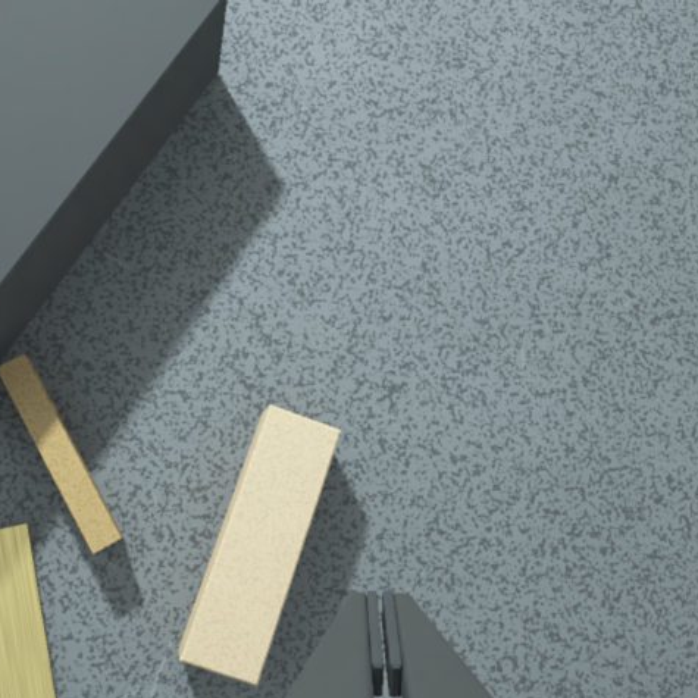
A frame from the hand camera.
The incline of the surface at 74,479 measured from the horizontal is 0 degrees.
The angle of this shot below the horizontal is 73 degrees.
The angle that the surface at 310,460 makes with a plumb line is 90 degrees.
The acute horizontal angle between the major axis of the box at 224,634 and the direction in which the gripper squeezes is 72 degrees.
